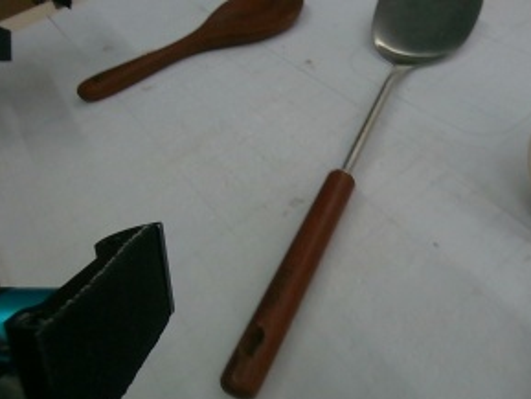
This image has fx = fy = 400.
### Suppose a gust pushed the brown wooden spoon at column 247, row 21 leftward in the camera's view. Would that bring it nearer to the metal spoon at column 423, row 28 side to side?
no

### From the viewpoint of someone looking back toward the camera, is the brown wooden handle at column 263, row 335 left of the metal spoon at column 423, row 28?
no

### If a grayscale depth render shows close things white and distant things black, which would be whiter, the brown wooden handle or the metal spoon at column 423, row 28?
the brown wooden handle

### If pixel rows were numbered from the bottom of the photo upward, which of the brown wooden handle or the brown wooden spoon at column 247, row 21 would sit on a lower-numbered row?
the brown wooden handle

### For the brown wooden spoon at column 247, row 21 and the brown wooden handle to be equally far from the camera by moving only the brown wooden spoon at column 247, row 21, should the brown wooden spoon at column 247, row 21 go toward the camera or away from the camera?
toward the camera

